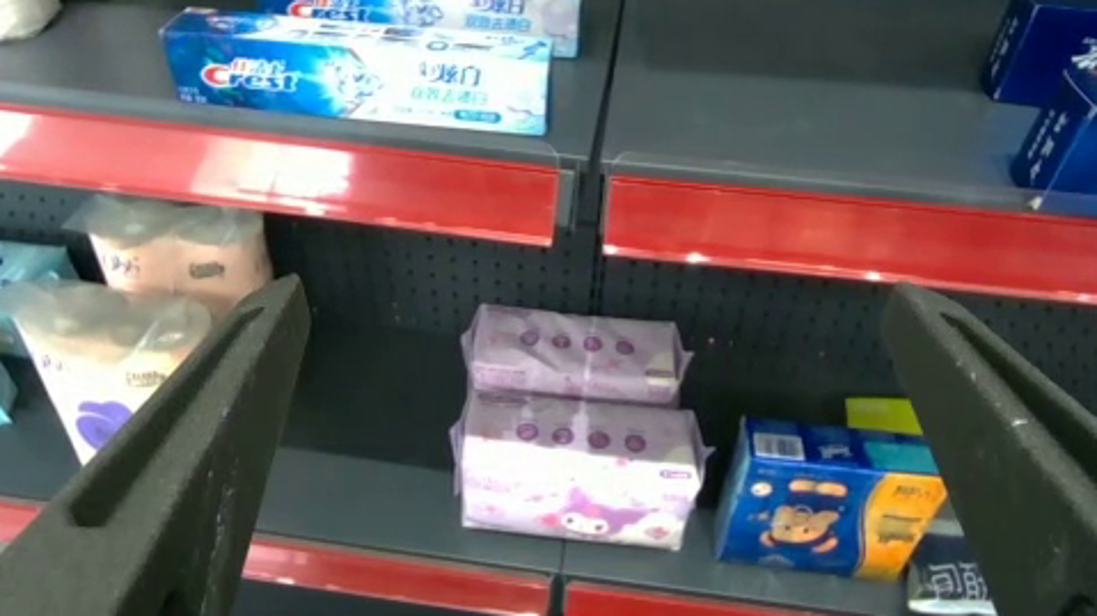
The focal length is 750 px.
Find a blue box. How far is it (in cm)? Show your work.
Location: (818, 495)
Endpoints: (726, 487), (937, 511)
Apparent span = sqrt((937 - 726)^2 + (511 - 487)^2) = 212 px
True span ≈ 16.7 cm
Distance = focal length * true span / apparent span = 750 * 16.7 / 212 = 59.1 cm
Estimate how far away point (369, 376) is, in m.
0.80
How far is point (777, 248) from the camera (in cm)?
36.8
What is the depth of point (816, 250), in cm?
36.7
